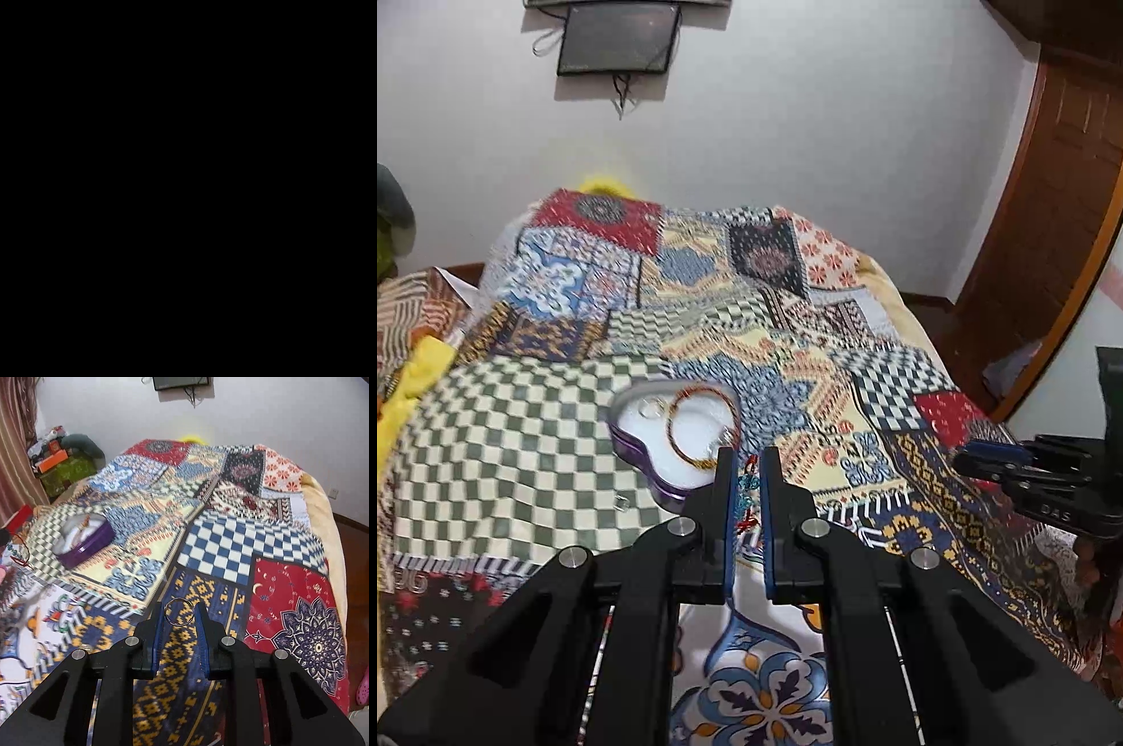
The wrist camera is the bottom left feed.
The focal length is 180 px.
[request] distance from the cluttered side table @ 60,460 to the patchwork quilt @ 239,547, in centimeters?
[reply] 164cm.
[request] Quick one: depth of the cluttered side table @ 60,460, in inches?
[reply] 41in.
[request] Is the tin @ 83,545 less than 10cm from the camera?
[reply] No.
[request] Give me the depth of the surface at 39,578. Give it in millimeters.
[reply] 221mm.
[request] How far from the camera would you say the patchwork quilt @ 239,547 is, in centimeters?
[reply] 22cm.
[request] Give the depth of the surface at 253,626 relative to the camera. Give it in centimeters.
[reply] 15cm.
